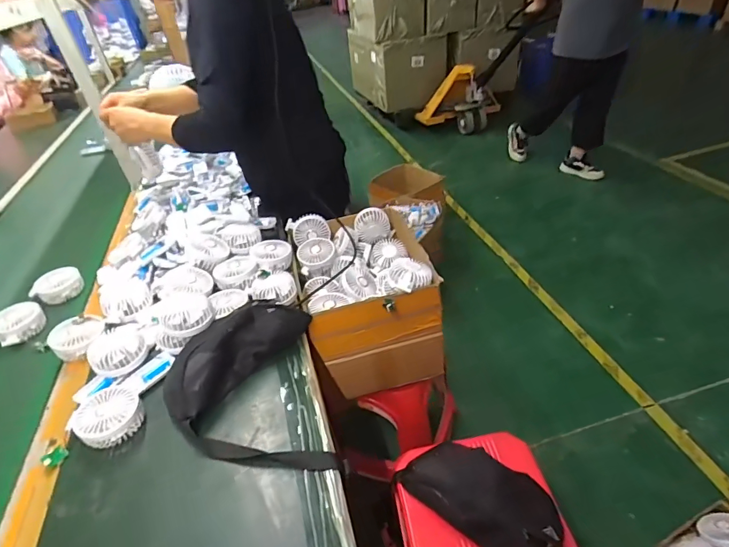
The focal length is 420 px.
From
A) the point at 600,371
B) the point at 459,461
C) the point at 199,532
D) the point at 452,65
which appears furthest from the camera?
the point at 452,65

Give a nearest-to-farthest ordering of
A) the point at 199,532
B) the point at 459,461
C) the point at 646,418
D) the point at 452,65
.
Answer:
the point at 199,532 → the point at 459,461 → the point at 646,418 → the point at 452,65

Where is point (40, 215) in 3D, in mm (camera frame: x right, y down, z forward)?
(-952, -166, 1263)

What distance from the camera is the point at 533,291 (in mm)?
1742

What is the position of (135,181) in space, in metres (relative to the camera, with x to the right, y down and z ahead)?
(-0.696, -0.276, 1.308)

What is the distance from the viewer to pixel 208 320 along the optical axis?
2.381 feet

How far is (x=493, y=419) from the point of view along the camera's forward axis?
4.480ft

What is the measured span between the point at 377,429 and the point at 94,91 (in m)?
1.229

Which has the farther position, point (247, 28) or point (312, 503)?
point (247, 28)

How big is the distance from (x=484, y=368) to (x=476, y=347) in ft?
0.298

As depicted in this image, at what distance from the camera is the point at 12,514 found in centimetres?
53.7

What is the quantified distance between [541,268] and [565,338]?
482 millimetres

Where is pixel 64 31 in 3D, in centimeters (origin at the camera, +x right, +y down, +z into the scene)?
(-73.1, -58.6, 106.9)

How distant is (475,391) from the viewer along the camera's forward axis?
1.448m

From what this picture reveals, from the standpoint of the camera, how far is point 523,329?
157.6cm

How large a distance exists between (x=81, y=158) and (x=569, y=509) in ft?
6.773

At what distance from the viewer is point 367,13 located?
8.429 feet

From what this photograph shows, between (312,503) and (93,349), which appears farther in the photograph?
(93,349)

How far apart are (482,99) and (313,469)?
99.26 inches

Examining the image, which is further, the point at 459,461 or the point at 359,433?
the point at 359,433

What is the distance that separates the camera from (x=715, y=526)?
0.804 metres

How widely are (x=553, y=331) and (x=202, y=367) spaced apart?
4.395 ft

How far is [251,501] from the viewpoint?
53.6 centimetres
